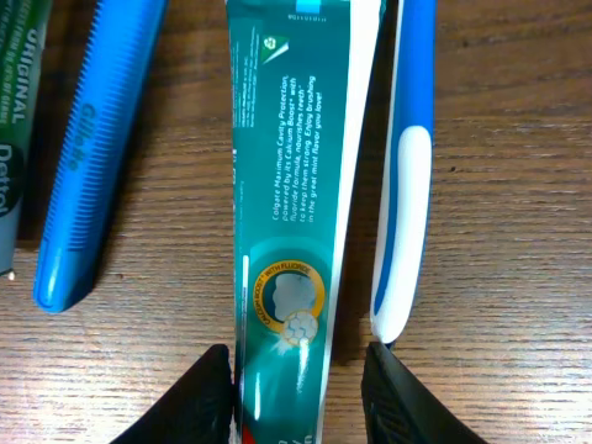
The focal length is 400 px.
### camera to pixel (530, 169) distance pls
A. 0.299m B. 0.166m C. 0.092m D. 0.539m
C

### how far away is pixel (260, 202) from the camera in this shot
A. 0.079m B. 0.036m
A

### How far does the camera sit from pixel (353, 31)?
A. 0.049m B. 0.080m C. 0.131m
B

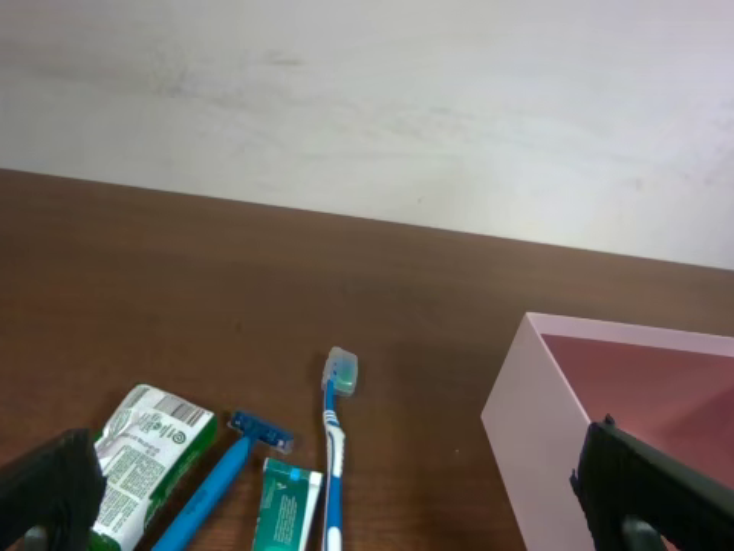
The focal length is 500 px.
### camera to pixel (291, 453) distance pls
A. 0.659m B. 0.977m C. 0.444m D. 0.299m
D

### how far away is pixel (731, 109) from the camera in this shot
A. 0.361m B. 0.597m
B

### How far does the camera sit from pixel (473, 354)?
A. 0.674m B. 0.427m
B

